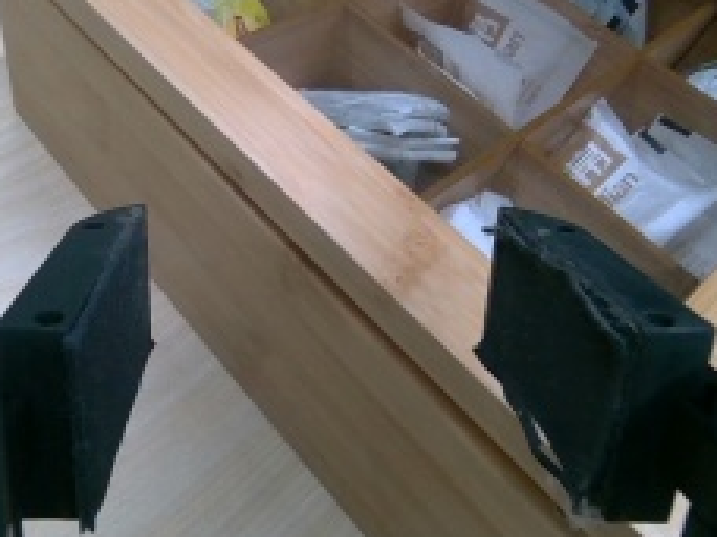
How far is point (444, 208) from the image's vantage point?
18.3cm

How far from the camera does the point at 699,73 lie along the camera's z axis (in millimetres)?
265

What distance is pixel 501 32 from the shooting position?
247 millimetres

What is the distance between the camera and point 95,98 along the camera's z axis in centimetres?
18.7

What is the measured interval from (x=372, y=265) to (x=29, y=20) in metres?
0.142

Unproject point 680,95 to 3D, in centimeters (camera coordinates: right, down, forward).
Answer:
(10.1, -5.5, 22.8)

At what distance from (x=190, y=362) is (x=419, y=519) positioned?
8.4 centimetres

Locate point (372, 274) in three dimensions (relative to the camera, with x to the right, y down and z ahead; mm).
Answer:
(2, 1, 135)

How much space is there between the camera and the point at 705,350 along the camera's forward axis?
75mm

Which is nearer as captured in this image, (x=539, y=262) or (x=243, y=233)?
(x=539, y=262)

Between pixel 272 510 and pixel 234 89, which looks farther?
pixel 272 510

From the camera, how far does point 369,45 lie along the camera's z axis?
0.212 m

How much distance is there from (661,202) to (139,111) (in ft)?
0.527

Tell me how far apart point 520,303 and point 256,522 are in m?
0.129

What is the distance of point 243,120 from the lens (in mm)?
151

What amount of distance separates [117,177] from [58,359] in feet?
0.487

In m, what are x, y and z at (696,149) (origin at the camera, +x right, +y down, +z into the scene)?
(0.106, -0.039, 0.231)

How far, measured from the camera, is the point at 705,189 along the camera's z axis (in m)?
0.228

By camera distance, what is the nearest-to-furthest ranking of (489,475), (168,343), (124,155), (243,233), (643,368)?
(643,368) < (489,475) < (243,233) < (124,155) < (168,343)

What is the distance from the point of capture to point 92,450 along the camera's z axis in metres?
0.073

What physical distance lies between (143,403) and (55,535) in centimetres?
4.2

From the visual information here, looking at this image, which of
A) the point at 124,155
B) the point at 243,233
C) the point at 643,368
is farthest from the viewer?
the point at 124,155
